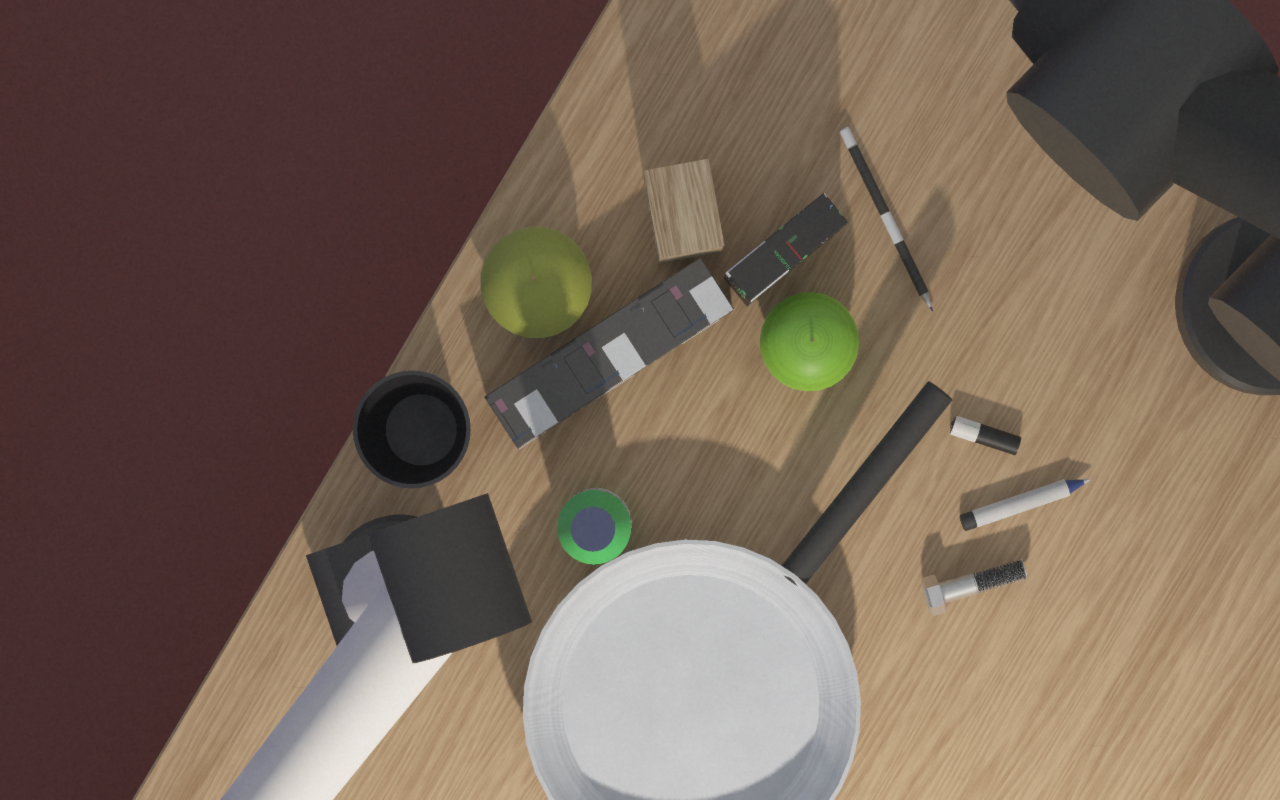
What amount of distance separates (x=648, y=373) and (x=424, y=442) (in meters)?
0.170

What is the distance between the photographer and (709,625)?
6.626ft

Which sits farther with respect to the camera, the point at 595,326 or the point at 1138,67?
the point at 595,326

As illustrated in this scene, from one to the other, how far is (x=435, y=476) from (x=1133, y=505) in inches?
19.98

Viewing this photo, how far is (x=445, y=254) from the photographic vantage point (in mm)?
2639

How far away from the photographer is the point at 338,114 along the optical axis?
2641 mm

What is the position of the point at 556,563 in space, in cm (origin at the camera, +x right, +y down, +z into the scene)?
(-6.1, 11.9, 202.4)

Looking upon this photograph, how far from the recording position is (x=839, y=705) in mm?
1996

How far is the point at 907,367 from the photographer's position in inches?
79.77

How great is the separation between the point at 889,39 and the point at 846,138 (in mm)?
80

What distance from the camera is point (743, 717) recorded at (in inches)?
79.47

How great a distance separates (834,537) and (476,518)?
44.0cm

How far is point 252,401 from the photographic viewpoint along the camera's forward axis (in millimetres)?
2637

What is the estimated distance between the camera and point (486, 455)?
79.74 inches

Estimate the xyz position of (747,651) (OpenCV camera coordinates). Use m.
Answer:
(0.078, 0.182, 2.019)

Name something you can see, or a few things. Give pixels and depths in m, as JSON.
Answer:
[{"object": "block", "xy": [683, 210], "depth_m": 1.967}, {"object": "box", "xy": [785, 249], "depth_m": 1.955}]

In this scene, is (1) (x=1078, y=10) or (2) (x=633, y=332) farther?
(2) (x=633, y=332)
